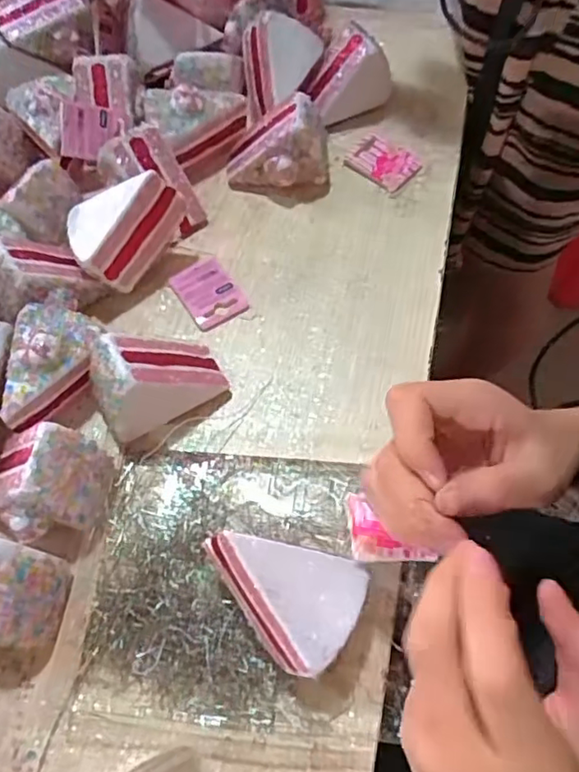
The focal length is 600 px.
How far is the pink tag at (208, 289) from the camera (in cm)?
48.2
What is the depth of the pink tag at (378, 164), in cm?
54.1
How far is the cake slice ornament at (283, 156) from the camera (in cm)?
51.2
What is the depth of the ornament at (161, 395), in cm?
41.2
